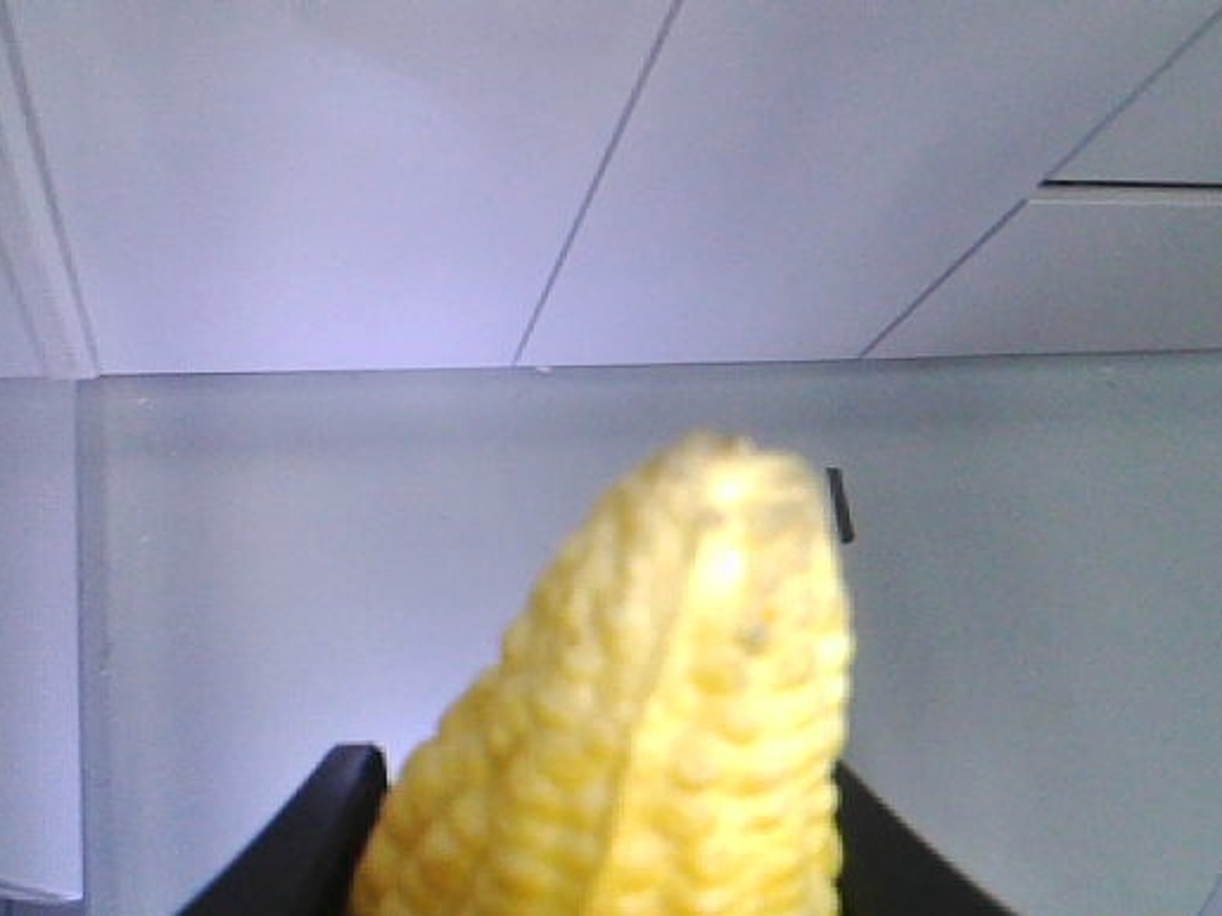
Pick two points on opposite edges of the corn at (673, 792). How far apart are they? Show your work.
Physical span ~ 3.4 cm
Edges: (399, 779), (832, 800)
Span in pixels = sqrt((832 - 399)**2 + (800 - 779)**2) = 434 px
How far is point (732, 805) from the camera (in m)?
0.08
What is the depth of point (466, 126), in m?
0.85
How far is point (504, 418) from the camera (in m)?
1.37
